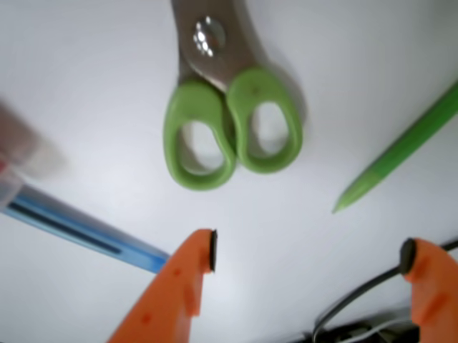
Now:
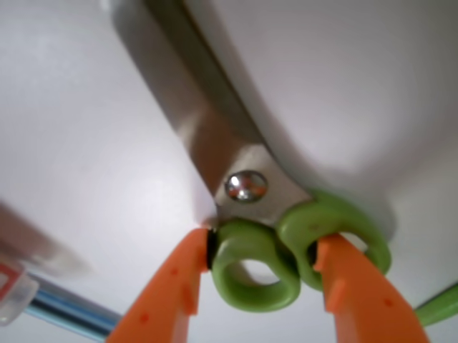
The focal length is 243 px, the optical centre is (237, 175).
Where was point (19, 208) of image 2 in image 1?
[3, 96]
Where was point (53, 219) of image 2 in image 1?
[36, 107]
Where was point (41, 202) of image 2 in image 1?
[25, 89]
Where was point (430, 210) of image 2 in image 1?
[341, 93]
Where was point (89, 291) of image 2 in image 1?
[70, 192]
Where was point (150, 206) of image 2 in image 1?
[128, 91]
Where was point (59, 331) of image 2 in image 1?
[36, 250]
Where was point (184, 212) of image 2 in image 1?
[158, 98]
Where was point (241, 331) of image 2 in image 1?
[209, 226]
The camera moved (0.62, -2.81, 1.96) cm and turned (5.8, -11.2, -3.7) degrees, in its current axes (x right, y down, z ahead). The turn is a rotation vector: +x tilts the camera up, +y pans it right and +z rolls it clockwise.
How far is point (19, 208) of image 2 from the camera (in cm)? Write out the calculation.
Same point in image 1: (3, 96)
Lens distortion: small
With the camera's turn undone = (3, 96) rotated by (-5.8, 11.2, 3.7) degrees = (89, 120)
Shift in y = 120 - 208 = -88 px
Pixels from centre = 120 - 175 = -55 px
Depth = (focal length · move down - pixels from centre · move ahead) / shift = (243 · (-2.81) - (-55) · 1.96) / (-88) = (-682.83 - (-107.8)) / (-88) = -575.03 / (-88) = 6.5 cm
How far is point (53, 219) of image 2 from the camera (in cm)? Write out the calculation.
Same point in image 1: (36, 107)
Lens distortion: small
With the camera's turn undone = (36, 107) rotated by (-5.8, 11.2, 3.7) degrees = (112, 130)
Shift in y = 130 - 219 = -89 px
Pixels from centre = 130 - 175 = -45 px
Depth = (focal length · move down - pixels from centre · move ahead) / shift = (243 · (-2.81) - (-45) · 1.96) / (-89) = (-682.83 - (-88.2)) / (-89) = -594.63 / (-89) = 6.7 cm
